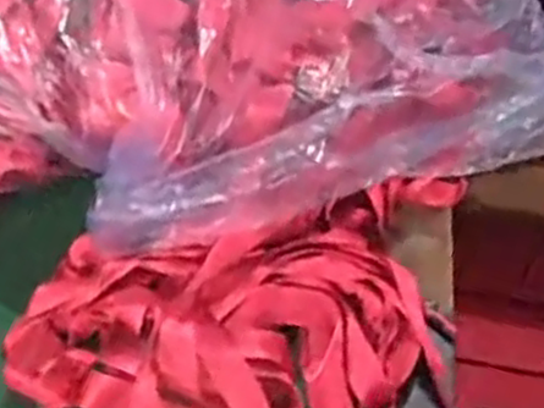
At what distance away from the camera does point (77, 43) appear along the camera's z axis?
0.45 meters

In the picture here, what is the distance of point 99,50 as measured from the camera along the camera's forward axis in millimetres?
436

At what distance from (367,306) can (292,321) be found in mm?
44

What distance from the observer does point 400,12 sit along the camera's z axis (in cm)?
46.9

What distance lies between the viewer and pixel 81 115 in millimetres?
458

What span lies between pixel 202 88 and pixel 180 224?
0.07 m

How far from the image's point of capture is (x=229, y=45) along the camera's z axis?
0.44m

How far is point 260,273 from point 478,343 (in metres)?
0.39

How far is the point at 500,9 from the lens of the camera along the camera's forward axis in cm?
50.5

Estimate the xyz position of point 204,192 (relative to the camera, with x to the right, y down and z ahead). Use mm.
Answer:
(-35, -6, 446)

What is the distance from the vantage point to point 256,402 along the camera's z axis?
18.87 inches

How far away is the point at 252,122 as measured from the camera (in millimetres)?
452

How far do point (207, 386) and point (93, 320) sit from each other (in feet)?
0.27

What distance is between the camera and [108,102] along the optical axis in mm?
437

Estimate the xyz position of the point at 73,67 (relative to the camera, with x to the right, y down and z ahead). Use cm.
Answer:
(-10.4, -7.2, 44.9)

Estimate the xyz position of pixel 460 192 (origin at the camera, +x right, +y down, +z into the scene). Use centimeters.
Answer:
(12.1, -0.8, 55.5)

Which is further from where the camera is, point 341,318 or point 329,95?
point 341,318

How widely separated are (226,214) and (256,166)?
31 mm

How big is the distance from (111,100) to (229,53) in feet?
0.21
